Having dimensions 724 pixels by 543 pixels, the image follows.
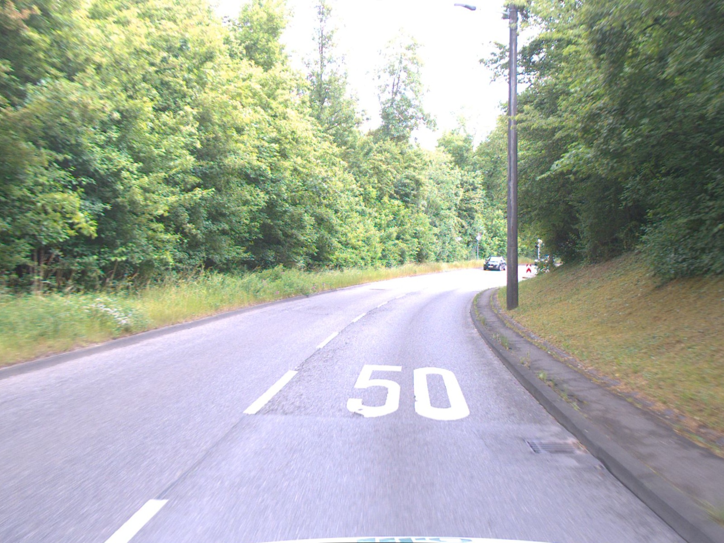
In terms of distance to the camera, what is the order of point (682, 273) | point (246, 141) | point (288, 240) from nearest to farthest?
1. point (682, 273)
2. point (246, 141)
3. point (288, 240)

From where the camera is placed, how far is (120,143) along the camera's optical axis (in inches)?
678

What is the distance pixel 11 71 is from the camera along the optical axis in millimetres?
12299

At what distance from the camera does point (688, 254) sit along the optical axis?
48.0ft

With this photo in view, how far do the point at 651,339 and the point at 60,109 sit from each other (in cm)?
998

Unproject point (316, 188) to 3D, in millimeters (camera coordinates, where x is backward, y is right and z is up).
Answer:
(-29710, -1856, 3208)

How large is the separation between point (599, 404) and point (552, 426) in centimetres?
65

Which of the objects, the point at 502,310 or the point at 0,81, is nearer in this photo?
the point at 0,81

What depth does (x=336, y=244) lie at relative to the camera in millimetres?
39977

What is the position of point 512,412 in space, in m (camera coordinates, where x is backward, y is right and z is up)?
(-8.15, 1.68, -1.50)

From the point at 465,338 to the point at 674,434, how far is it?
406 inches

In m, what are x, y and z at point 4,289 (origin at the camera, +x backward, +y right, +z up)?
(-12.87, -6.24, -0.30)

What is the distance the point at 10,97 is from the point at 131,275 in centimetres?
522

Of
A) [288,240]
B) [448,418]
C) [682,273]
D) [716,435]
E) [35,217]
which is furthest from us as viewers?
[288,240]

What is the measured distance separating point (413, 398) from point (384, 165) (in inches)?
2082

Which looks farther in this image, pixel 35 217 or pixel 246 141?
pixel 246 141

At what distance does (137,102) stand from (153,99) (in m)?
0.49

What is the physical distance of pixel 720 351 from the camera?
9.08 m

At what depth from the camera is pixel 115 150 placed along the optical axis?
16.4 metres

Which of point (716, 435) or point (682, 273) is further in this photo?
point (682, 273)

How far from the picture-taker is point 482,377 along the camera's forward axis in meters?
10.7

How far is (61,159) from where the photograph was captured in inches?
526

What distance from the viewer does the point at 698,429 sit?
641cm
